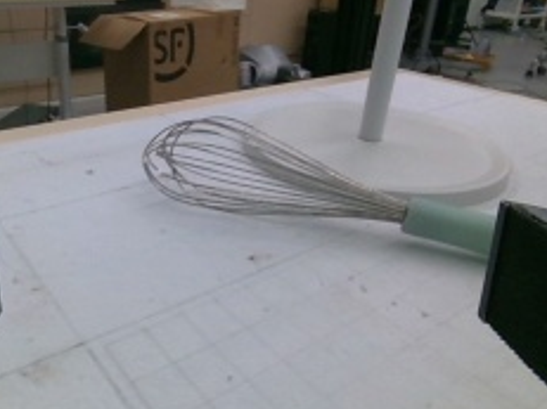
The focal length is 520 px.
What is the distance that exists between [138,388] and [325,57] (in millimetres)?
3323

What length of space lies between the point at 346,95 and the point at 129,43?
1.45 m

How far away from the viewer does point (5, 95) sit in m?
2.43

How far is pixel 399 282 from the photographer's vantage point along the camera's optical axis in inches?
11.20

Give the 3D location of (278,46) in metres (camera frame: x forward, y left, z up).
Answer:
(3.455, -0.021, 1.060)

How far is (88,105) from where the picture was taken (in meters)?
2.55

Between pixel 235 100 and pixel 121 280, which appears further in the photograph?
pixel 235 100

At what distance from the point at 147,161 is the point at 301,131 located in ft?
0.46

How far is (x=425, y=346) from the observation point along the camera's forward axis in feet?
0.79

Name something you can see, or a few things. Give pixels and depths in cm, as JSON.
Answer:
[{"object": "whisk", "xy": [278, 183], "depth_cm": 38.1}]

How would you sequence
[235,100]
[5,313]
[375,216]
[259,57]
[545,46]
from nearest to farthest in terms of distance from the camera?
[5,313] → [375,216] → [235,100] → [259,57] → [545,46]

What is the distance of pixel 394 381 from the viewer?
0.22 metres

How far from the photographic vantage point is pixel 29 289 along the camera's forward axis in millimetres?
240

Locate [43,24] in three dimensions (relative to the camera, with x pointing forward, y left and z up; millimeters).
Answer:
(2337, 1116, 881)

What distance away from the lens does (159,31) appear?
1.81 m

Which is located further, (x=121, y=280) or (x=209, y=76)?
(x=209, y=76)

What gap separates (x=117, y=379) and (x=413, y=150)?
1.033 feet

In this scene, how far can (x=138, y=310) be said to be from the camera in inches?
9.34
